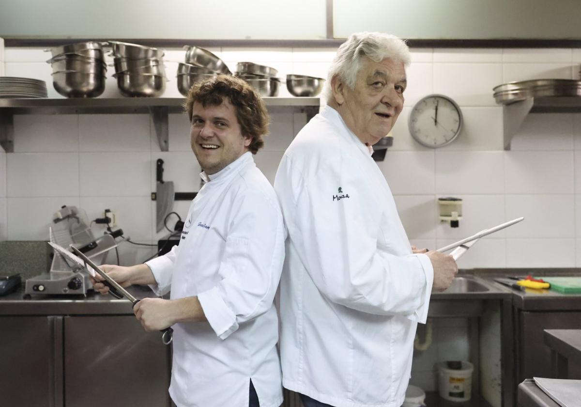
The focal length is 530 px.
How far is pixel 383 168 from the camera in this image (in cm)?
281

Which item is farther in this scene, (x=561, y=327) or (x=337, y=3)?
(x=337, y=3)

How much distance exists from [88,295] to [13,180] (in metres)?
0.89

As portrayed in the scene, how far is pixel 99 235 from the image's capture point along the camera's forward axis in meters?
2.75

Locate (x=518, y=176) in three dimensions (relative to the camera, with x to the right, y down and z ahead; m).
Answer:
(1.22, -0.15, 2.83)

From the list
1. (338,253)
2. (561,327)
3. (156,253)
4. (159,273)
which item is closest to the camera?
(338,253)

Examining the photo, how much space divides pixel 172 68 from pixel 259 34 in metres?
0.49

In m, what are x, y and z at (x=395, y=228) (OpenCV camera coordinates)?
(0.26, 0.06, 1.34)

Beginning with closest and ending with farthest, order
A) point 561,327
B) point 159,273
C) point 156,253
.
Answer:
point 159,273
point 561,327
point 156,253

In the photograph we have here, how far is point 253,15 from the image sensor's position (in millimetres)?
2803

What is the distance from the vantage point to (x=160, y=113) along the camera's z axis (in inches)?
105

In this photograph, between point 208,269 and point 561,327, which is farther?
point 561,327

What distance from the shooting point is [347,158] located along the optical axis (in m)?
1.28

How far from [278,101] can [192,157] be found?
62 cm

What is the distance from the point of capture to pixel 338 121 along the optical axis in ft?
4.63

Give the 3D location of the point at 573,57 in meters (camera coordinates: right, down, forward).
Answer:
(1.53, -0.79, 2.86)

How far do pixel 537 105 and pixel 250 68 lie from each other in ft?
4.49

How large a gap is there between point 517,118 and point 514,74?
0.33 meters

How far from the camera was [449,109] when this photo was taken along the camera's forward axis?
279cm

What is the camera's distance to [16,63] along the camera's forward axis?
2773 mm

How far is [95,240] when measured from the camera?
2432 mm

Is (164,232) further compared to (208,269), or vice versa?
(164,232)

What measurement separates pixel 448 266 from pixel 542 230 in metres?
1.75
